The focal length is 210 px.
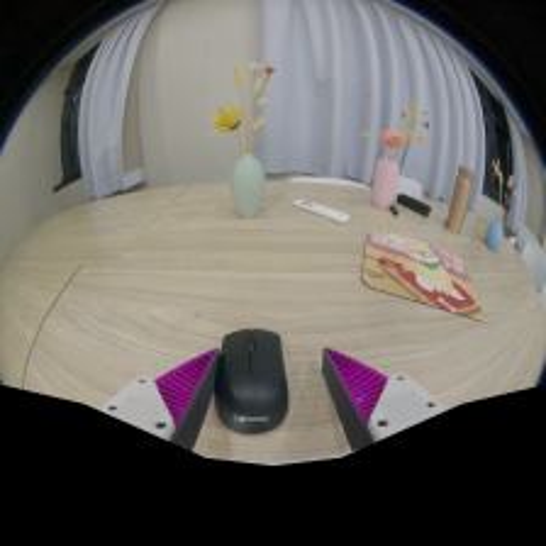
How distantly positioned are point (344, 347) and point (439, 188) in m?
1.43

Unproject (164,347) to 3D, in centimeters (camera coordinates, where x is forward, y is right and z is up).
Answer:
(20.1, -11.9, -8.2)

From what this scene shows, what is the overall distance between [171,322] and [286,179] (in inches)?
41.26

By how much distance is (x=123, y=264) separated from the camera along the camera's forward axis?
1.034ft

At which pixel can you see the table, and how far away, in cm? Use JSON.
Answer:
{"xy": [147, 281], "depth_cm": 28.3}

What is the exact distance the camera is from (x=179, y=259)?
0.33 metres

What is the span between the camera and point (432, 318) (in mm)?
232

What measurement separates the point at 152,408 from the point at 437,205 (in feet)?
3.38

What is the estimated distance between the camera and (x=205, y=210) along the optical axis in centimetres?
48.8

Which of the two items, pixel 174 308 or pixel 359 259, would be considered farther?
pixel 359 259

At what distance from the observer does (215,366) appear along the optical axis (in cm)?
14.1

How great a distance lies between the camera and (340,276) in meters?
0.30

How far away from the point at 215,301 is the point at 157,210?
0.41 m

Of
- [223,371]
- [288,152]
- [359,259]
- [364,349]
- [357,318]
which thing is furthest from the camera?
[288,152]

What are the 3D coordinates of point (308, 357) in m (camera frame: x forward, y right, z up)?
(0.201, 0.035, -0.085)

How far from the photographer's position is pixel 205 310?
246mm

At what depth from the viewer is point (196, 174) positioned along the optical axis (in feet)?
3.42

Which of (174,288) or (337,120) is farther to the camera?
(337,120)
